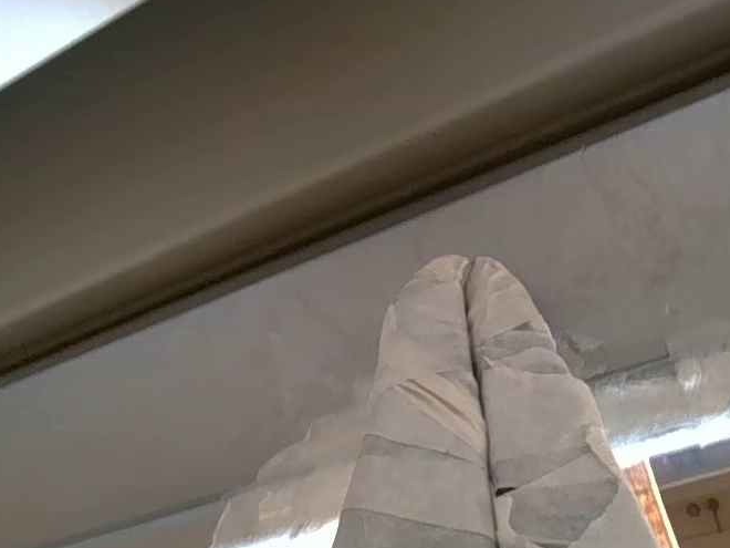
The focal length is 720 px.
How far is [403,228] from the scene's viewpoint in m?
0.174

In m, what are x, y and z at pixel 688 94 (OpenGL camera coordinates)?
(0.068, 0.038, -0.153)

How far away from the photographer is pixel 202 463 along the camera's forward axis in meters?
0.202

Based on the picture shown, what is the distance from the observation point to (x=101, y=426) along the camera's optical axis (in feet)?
0.700

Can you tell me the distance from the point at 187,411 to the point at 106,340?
0.034 meters

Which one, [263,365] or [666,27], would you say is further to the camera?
[263,365]

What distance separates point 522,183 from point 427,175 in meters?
0.023

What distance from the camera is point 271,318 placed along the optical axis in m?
0.188

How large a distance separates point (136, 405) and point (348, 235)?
0.264ft

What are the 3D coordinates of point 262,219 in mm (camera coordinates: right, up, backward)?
(-26, 14, -187)

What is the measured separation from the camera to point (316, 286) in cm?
18.3

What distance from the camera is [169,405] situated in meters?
0.201

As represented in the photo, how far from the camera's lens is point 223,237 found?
0.194 meters

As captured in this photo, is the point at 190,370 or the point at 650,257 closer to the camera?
the point at 650,257

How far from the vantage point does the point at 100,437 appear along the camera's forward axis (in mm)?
215

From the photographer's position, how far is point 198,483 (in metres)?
0.205

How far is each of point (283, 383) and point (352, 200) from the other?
0.050 metres

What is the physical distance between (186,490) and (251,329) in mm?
55

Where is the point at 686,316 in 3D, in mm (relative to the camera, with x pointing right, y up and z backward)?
(67, -9, -151)

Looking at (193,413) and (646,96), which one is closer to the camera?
(646,96)
